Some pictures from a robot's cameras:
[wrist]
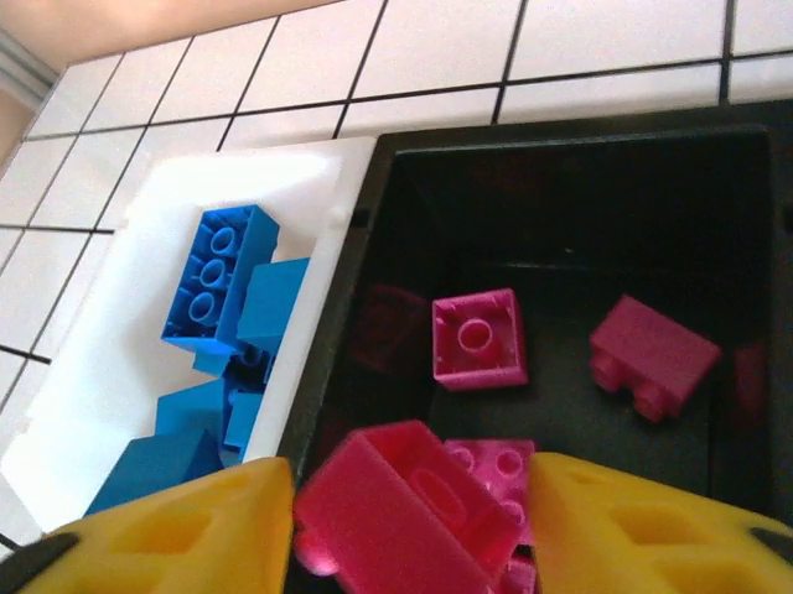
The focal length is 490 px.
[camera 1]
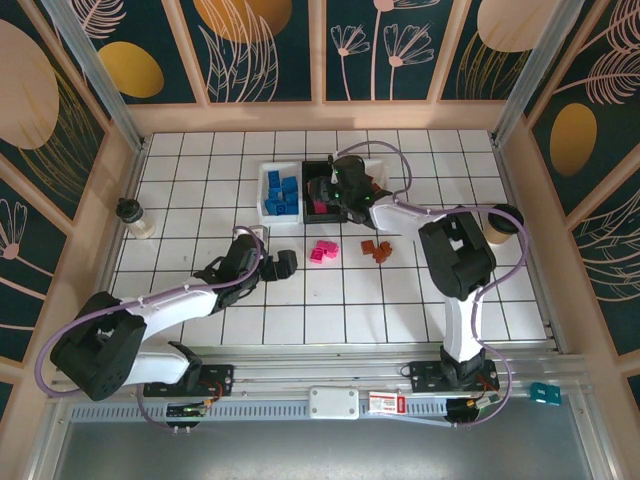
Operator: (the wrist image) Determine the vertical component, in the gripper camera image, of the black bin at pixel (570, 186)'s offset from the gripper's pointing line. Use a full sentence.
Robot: In the eye-in-hand camera, the up/down gap between the gripper's aim and the black bin at pixel (570, 186) is 3.7 cm up.
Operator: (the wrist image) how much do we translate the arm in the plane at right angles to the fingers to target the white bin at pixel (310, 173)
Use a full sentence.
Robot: In the wrist camera view, aligning the jaws with the white bin at pixel (310, 173) takes a move of 3.5 cm to the left and 3.3 cm up.
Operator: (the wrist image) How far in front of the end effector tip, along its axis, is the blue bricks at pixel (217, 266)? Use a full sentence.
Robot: Depth-wise, along the approach, the blue bricks at pixel (217, 266) lie in front of the fingers by 13.0 cm.
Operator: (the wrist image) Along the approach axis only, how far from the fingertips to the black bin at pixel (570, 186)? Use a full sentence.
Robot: The forward distance from the fingertips along the gripper's axis to the black bin at pixel (570, 186) is 8.4 cm.
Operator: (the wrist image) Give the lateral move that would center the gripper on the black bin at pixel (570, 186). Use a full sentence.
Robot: Centering the tool tip on the black bin at pixel (570, 186) calls for a sideways translation of 5.2 cm to the right.
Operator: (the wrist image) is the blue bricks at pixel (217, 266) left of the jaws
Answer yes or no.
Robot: Yes
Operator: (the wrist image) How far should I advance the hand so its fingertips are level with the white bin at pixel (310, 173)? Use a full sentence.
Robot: The forward offset of the white bin at pixel (310, 173) from the gripper's fingertips along the gripper's pointing direction is 12.0 cm.
